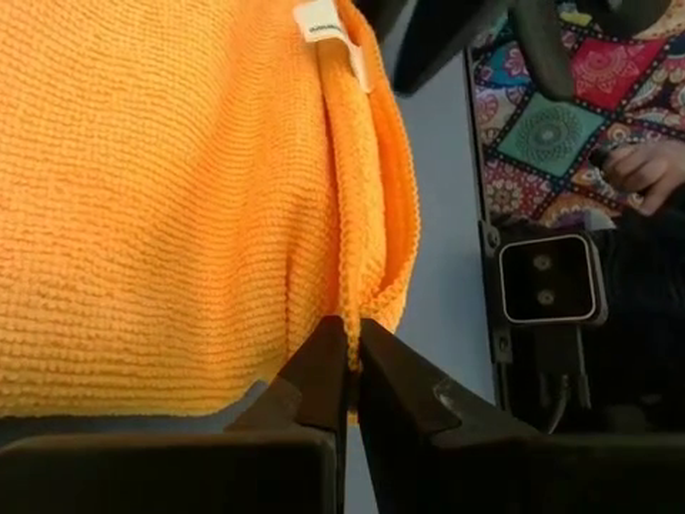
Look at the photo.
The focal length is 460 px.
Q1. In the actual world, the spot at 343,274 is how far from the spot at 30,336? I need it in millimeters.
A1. I get 69 millimeters.

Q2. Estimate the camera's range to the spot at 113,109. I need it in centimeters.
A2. Looks like 10.6 centimeters.

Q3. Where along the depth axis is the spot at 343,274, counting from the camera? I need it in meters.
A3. Maybe 0.117 meters.

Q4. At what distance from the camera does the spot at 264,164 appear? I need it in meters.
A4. Maybe 0.132 meters.

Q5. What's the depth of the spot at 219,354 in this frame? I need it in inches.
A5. It's roughly 4.4 inches from the lens.

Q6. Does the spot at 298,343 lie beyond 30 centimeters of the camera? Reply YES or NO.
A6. NO

